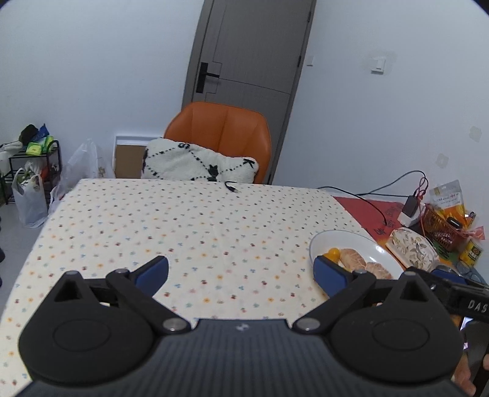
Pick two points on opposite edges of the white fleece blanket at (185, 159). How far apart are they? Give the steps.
Real size ≈ 47.6 cm
Endpoints: (143, 157), (258, 164)
Size in the image = sqrt((258 - 143)^2 + (164 - 157)^2) = 115 px
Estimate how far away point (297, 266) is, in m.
0.371
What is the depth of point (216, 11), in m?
1.203
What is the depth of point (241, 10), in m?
1.242
